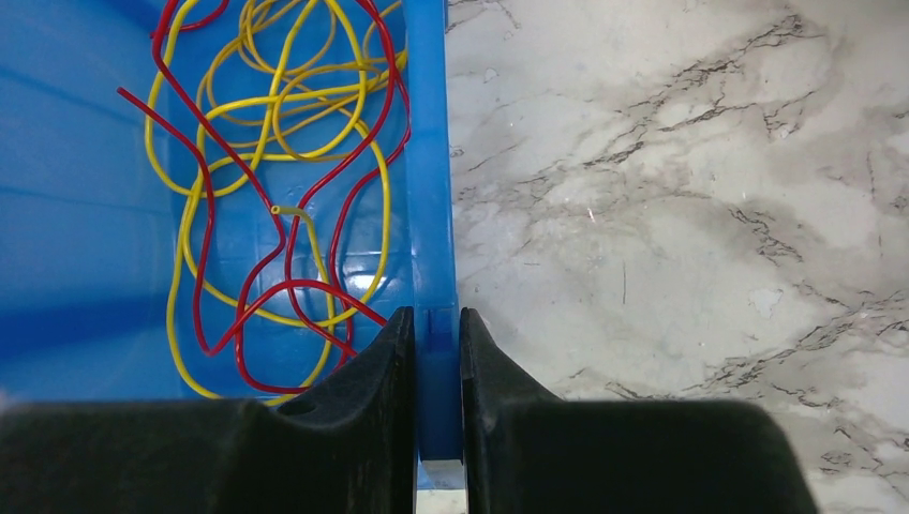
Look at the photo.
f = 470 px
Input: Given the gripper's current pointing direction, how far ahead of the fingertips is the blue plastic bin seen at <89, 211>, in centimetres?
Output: 4.9 centimetres
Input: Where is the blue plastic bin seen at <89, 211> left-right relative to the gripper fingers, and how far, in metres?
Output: left 0.138 metres
